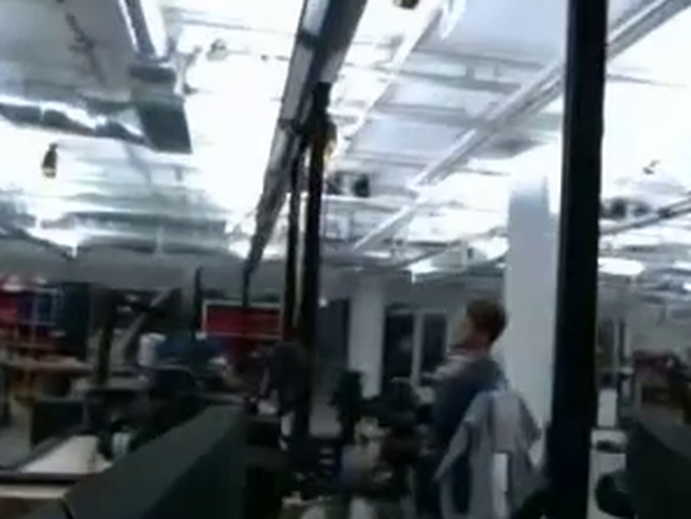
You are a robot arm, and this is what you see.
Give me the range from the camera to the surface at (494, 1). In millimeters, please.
3123 millimeters
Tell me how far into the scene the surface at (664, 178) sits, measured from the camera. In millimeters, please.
4484 millimeters
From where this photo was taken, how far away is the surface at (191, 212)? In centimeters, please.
492.8 centimeters
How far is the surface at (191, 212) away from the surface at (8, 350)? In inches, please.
54.0 inches
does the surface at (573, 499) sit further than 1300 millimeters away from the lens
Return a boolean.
false
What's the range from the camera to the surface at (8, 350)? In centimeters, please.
445.3 centimeters
